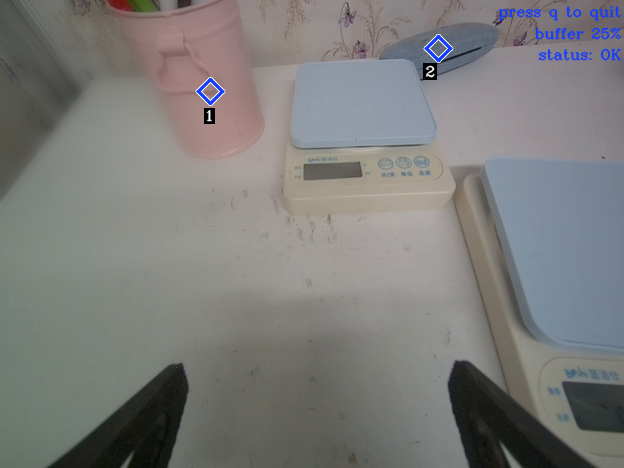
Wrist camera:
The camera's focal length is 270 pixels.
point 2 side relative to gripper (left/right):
Right.
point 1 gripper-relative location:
Left: 8.6 centimetres; up: 7.9 centimetres; forward: 17.3 centimetres.
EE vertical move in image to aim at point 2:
Up.
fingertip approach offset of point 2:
29.8 centimetres.
